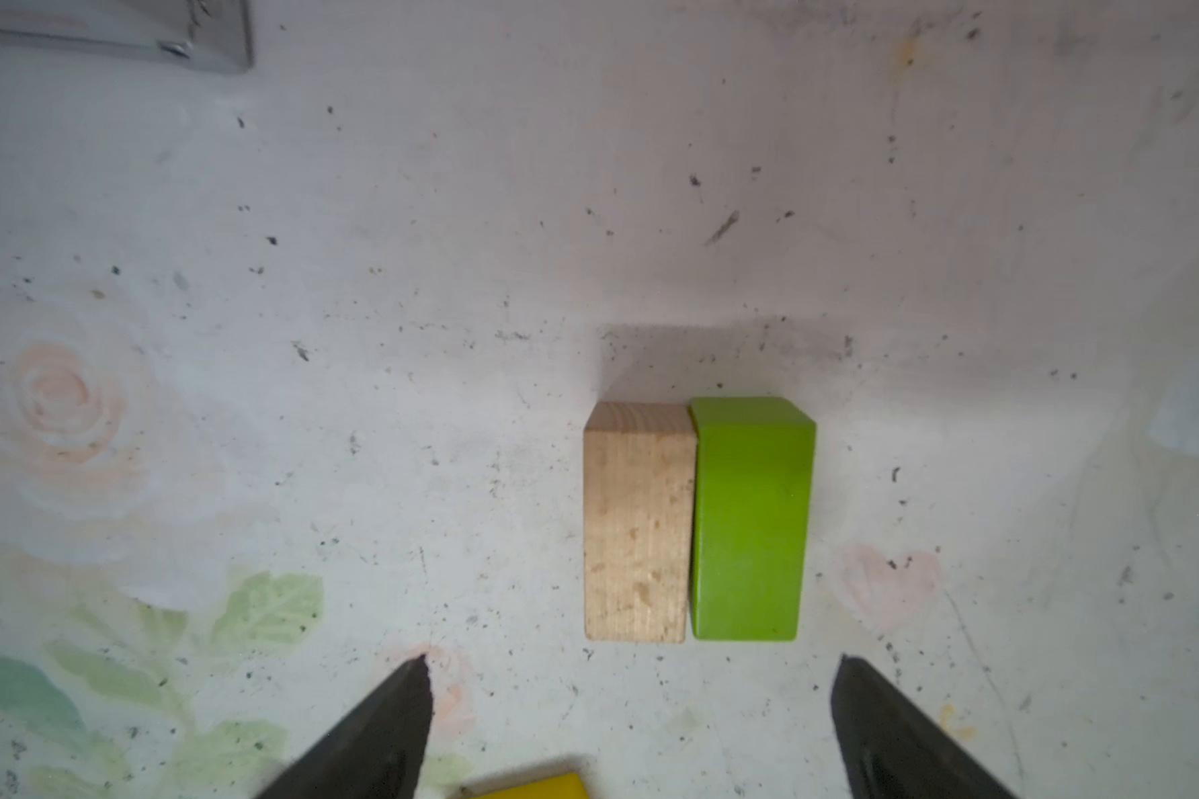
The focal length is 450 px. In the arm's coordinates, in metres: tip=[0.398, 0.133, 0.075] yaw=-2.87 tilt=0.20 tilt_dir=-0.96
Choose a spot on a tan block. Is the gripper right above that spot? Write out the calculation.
Tan block: at (639, 523)
Going straight down, the gripper lands at: (635, 589)
Error right in the image ≈ 0.001 m
Error up in the image ≈ 0.019 m
Image right, in the arm's axes = (cos(yaw), sin(yaw)) = (cos(-2.87), sin(-2.87)) = (-0.963, -0.268)
Image up, in the arm's axes = (-sin(yaw), cos(yaw)) = (0.268, -0.963)
Move = error right * image right + error up * image up = 0.001 * (-0.963, -0.268) + 0.019 * (0.268, -0.963) = (0.004, -0.019) m
Goal = tip + move = (0.398, 0.133) + (0.004, -0.019) = (0.402, 0.114) m
Distance to move = sqrt(0.004^2 + (-0.019)^2) = 0.019 m
Lined up (within 0.02 m)? 0.019 < 0.02, so yes
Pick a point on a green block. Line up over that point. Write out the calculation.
Green block: at (750, 519)
Going straight down, the gripper lands at: (635, 589)
Error right in the image ≈ 0.031 m
Error up in the image ≈ 0.021 m
Image right, in the arm's axes = (cos(yaw), sin(yaw)) = (cos(-2.87), sin(-2.87)) = (-0.963, -0.268)
Image up, in the arm's axes = (-sin(yaw), cos(yaw)) = (0.268, -0.963)
Move = error right * image right + error up * image up = 0.031 * (-0.963, -0.268) + 0.021 * (0.268, -0.963) = (-0.024, -0.029) m
Goal = tip + move = (0.398, 0.133) + (-0.024, -0.029) = (0.374, 0.104) m
Distance to move = sqrt((-0.024)^2 + (-0.029)^2) = 0.038 m
Lined up already (within 0.02 m)? 0.038 >= 0.02, so no
